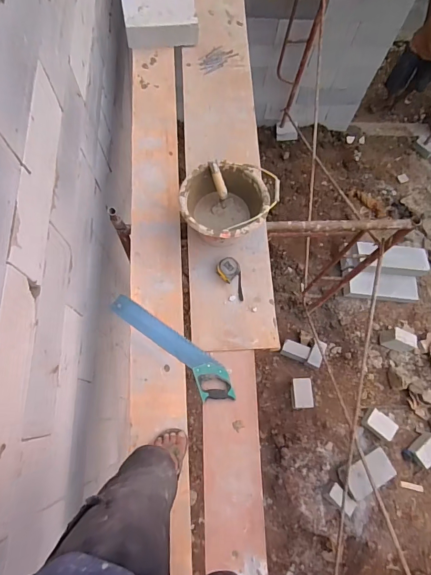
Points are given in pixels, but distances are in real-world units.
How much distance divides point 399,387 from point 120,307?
198.8 cm

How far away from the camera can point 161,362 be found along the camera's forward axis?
3.988ft

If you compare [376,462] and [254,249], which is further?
[376,462]

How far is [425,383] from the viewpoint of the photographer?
2457 millimetres

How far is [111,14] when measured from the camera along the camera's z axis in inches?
67.58

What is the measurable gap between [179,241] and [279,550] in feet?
6.841

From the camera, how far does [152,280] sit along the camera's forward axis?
127.9 cm

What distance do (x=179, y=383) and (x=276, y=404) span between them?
1.467m

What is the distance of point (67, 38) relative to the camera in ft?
3.916

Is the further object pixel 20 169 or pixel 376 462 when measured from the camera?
pixel 376 462

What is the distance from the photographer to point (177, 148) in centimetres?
143.1

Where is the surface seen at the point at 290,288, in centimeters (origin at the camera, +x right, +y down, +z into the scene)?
(53.6, 0.9, 276.1)

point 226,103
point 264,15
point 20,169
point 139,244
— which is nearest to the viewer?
point 20,169

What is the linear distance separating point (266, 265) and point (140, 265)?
1.412 feet

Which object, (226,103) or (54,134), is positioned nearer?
(54,134)

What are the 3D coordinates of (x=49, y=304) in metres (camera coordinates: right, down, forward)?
(-0.465, 0.049, 1.077)

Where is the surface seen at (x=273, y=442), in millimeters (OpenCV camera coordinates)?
(365, 970, 2400)

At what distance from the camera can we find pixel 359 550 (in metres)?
2.217

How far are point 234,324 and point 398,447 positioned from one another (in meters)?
1.744

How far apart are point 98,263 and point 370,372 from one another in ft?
6.154

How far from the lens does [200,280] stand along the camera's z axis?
1288 millimetres

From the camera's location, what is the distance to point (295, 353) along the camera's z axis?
2.591 meters

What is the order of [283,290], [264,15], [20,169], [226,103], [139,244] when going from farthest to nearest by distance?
[283,290], [264,15], [226,103], [139,244], [20,169]
